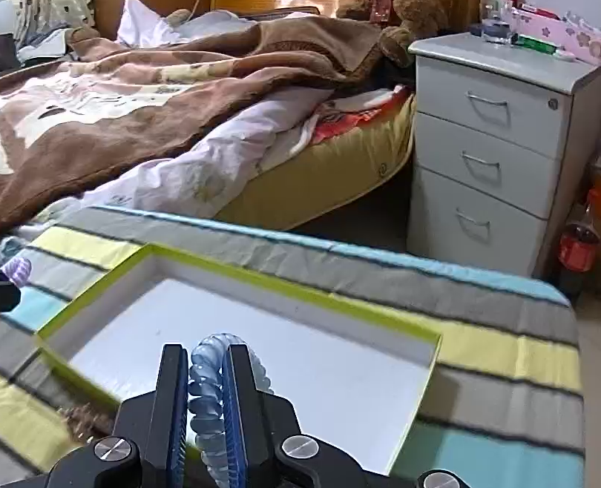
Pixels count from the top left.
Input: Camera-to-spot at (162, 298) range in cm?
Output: 39.2
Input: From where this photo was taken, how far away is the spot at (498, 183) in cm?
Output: 95.9
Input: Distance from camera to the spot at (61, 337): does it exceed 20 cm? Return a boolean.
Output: true
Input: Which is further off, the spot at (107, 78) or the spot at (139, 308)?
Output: spot at (107, 78)
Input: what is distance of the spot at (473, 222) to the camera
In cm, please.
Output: 105.8
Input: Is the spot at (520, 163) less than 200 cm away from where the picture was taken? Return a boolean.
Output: true
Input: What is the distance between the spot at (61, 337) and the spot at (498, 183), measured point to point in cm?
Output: 92.4
